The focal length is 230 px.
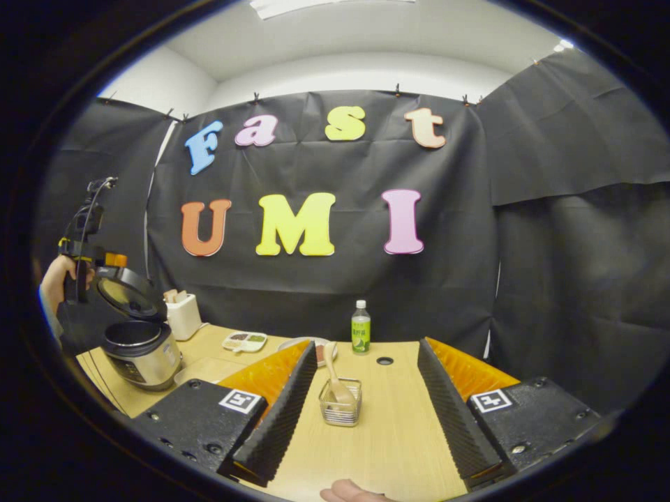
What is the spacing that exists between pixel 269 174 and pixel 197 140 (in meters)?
0.625

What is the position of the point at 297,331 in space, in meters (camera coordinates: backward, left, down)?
(-0.961, 0.179, 0.413)

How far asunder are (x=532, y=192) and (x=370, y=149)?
0.754m

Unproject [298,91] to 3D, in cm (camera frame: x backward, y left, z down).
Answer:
(-98.6, 25.8, -105.0)

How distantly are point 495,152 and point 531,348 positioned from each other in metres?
1.027

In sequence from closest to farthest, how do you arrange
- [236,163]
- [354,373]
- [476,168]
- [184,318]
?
[354,373], [184,318], [476,168], [236,163]

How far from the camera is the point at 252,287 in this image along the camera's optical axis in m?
0.976

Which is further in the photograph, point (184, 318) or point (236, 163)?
point (236, 163)

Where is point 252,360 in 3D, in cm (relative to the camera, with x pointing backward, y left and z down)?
(-62.2, 28.4, 40.0)

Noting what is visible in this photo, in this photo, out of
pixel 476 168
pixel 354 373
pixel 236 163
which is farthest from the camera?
pixel 236 163

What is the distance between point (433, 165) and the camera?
90.7 cm

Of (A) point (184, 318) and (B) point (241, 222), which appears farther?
(B) point (241, 222)

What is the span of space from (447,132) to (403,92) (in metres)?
0.409

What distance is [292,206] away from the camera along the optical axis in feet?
3.224

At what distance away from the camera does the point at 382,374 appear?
21.68 inches

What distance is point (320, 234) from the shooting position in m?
0.974

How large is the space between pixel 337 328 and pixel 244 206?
30.32 inches

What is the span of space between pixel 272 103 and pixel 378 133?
25.71 inches

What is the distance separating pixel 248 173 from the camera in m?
0.999

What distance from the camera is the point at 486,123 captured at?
817 millimetres

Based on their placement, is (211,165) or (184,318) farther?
(211,165)

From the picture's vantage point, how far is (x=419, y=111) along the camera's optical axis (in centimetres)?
93.3

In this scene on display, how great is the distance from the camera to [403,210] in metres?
0.935
